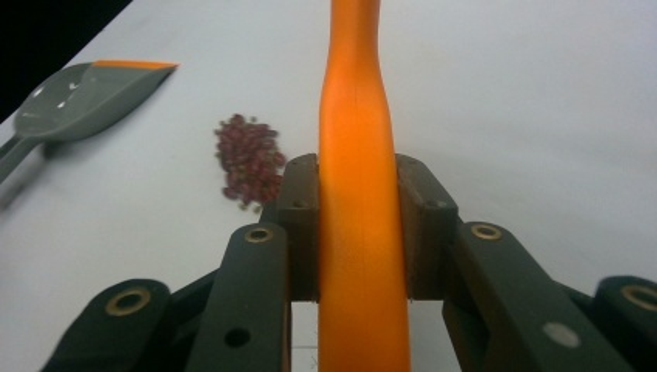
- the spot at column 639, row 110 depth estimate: 18 cm
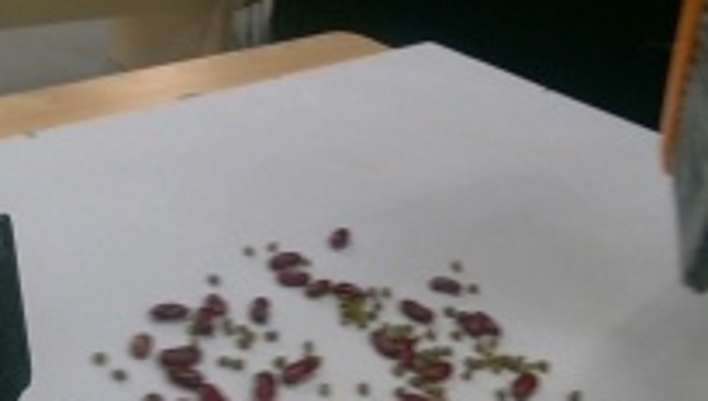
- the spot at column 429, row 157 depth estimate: 49 cm
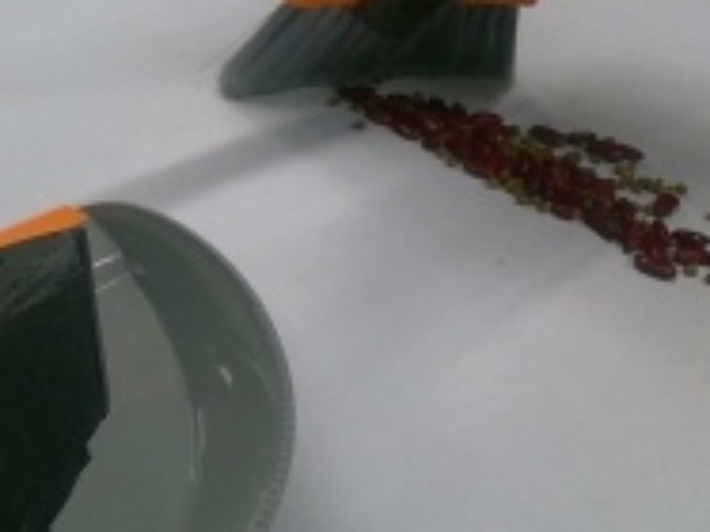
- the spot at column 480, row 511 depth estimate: 22 cm
